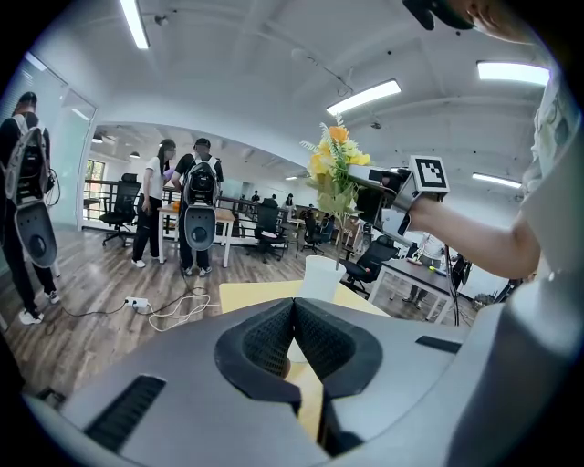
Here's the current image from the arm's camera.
depth separation the vase near (322, 277) to point (388, 146): 3.14 metres
more distant of point (409, 269) / point (368, 119): Point (368, 119)
viewer distance to point (190, 306): 1.14 metres
